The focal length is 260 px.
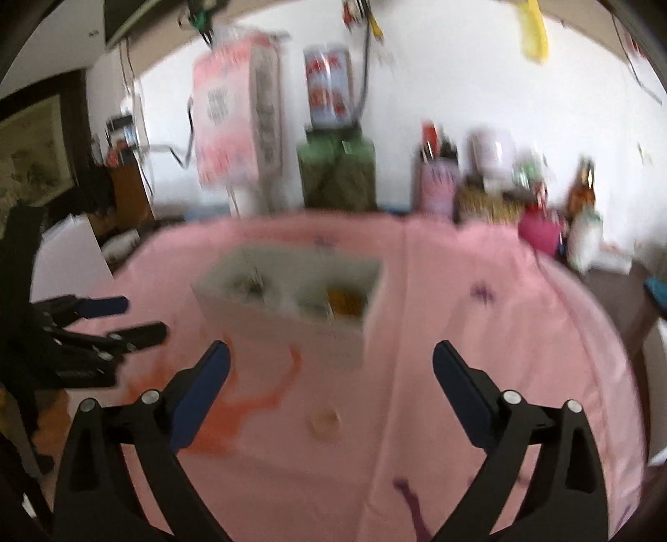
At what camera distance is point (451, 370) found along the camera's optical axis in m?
0.09

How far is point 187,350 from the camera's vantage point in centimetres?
22.6

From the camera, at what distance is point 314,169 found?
35.0 centimetres

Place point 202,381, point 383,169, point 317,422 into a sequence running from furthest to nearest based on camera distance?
point 383,169, point 317,422, point 202,381

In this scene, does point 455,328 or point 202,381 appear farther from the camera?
point 455,328

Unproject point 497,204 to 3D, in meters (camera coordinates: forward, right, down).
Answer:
(0.279, 0.220, -0.091)

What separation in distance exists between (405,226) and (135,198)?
7.495 ft

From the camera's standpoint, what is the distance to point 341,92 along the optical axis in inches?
10.85

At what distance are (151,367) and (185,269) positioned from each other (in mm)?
185

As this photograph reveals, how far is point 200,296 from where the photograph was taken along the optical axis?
241 millimetres

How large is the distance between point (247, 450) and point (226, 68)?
0.47 m

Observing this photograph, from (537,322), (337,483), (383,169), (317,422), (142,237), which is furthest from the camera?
(142,237)

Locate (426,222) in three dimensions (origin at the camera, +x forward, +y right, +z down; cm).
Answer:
(35.0, 13.9, -7.3)

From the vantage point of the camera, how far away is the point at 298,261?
28.7 cm

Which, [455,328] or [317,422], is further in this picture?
[455,328]

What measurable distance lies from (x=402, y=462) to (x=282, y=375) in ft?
0.39

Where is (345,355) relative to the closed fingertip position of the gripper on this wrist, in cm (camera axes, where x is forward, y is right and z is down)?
(7.3, 1.1, 3.1)

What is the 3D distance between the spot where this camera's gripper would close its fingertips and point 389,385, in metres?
0.09

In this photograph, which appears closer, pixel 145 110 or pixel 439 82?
pixel 439 82

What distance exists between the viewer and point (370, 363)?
8.02 inches

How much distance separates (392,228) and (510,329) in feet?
0.72

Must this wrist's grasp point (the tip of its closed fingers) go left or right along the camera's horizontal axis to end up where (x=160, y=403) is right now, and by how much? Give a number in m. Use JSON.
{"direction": "left", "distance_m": 0.054}

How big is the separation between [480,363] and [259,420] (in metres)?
0.19

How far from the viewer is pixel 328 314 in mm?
232

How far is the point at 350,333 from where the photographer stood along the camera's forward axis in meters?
0.19

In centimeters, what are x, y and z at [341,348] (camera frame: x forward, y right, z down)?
(20.0, 0.8, 6.1)

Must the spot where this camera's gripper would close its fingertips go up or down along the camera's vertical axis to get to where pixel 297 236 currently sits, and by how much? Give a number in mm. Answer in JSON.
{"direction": "up", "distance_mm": 90}
